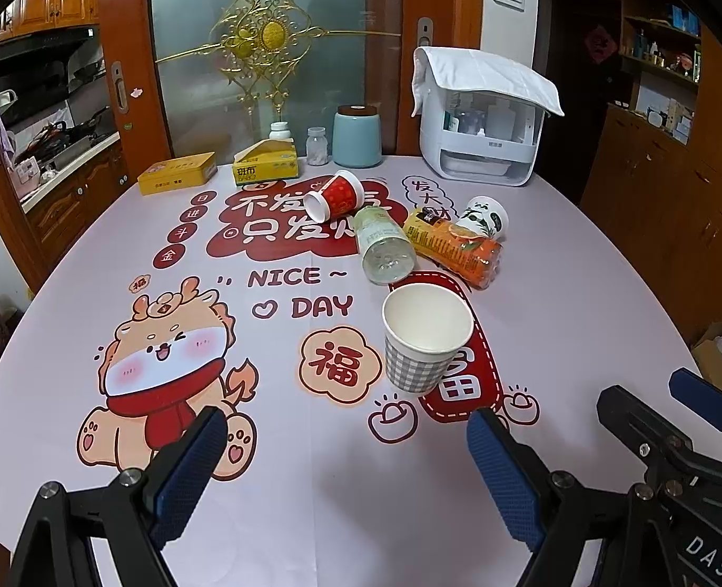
1. For this image, determine the depth of the point at (166,251). I need it in inches. Leave out the unit.
18
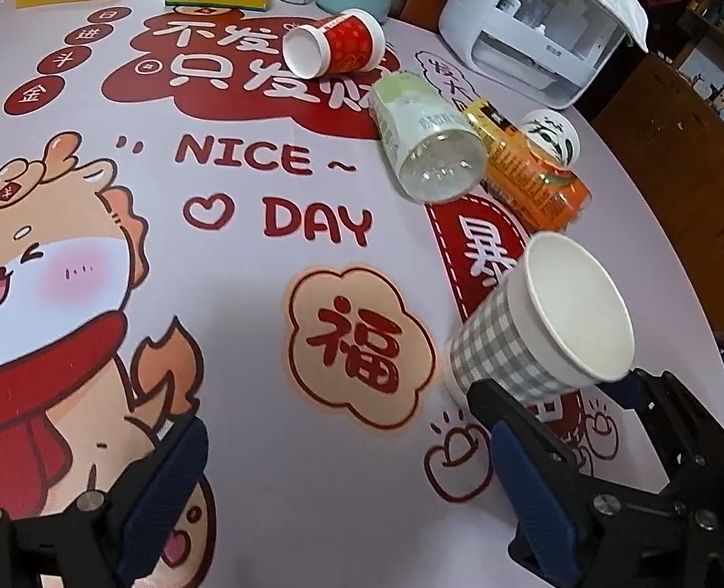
2. For this image, determine the depth of the point at (587,340). I need it in inches. Leave out the unit.
7
